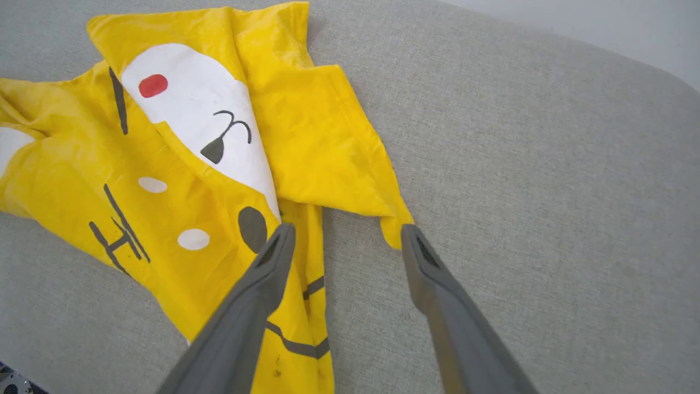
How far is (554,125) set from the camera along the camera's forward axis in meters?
0.239

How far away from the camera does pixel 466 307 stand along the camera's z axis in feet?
0.231

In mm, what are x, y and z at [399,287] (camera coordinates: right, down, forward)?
(36, 64, 192)

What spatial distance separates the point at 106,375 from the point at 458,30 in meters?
0.431

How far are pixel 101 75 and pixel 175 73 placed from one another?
0.073m

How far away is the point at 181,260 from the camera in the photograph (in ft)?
0.562

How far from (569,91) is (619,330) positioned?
21.3cm

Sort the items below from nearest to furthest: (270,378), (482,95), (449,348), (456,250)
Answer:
(449,348), (270,378), (456,250), (482,95)

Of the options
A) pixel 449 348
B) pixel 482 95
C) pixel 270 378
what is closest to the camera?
pixel 449 348

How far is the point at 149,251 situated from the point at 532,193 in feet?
0.922

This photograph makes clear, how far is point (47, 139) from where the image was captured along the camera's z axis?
20.8 cm

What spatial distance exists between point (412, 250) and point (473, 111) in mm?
195

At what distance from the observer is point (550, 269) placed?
7.68 inches

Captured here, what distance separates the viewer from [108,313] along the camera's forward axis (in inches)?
7.68

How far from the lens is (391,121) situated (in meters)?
0.234

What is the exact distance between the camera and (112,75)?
0.749 ft

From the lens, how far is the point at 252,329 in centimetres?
6.9

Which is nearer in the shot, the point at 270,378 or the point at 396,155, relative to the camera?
the point at 270,378

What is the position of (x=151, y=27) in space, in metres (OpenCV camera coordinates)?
(-0.174, -0.149, 0.231)

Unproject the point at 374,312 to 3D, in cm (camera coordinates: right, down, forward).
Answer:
(1.8, 8.1, 18.8)

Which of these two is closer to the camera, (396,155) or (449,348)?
(449,348)

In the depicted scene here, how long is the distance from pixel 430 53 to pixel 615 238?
0.738 feet

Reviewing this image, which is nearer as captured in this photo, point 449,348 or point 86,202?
point 449,348
